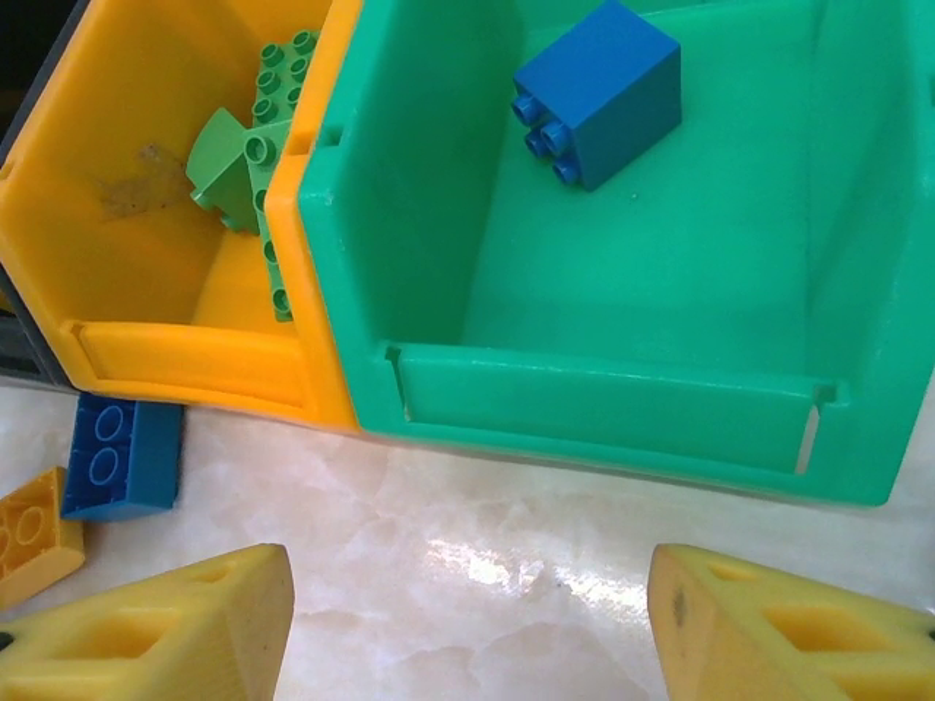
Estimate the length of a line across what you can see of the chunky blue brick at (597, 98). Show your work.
Real size ~ 5.2 cm
Edge pixels: (530, 151), (672, 40)
Size in pixels = sqrt((672 - 530)**2 + (151 - 40)**2) = 180 px
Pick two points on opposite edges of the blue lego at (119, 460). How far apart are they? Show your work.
Real size ~ 3.8 cm
Edge pixels: (71, 455), (177, 468)
Size in pixels = sqrt((177 - 71)**2 + (468 - 455)**2) = 107 px
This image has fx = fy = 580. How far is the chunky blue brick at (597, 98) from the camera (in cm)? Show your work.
Depth = focal length * real size / size in pixels = 580 * 5.2 / 180 = 16.8 cm
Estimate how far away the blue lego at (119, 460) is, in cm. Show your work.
Depth = focal length * real size / size in pixels = 580 * 3.8 / 107 = 20.6 cm
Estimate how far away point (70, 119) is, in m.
0.19
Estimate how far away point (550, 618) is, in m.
0.15
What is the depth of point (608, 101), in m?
0.16
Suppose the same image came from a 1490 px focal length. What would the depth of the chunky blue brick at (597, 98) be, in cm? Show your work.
Depth = focal length * real size / size in pixels = 1490 * 5.2 / 180 = 43.0 cm
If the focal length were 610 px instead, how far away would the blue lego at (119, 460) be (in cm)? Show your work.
Depth = focal length * real size / size in pixels = 610 * 3.8 / 107 = 21.7 cm
